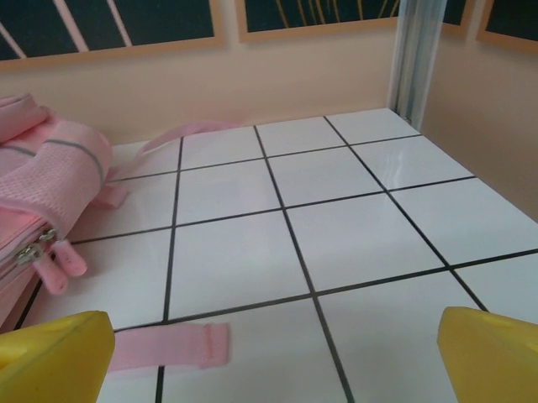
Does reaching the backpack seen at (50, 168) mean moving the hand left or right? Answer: From the hand's current position, the backpack seen at (50, 168) is to the left.
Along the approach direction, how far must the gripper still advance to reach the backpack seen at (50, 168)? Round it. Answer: The backpack seen at (50, 168) lies ahead of the gripper tips, along the gripper axis, by 15 centimeters.
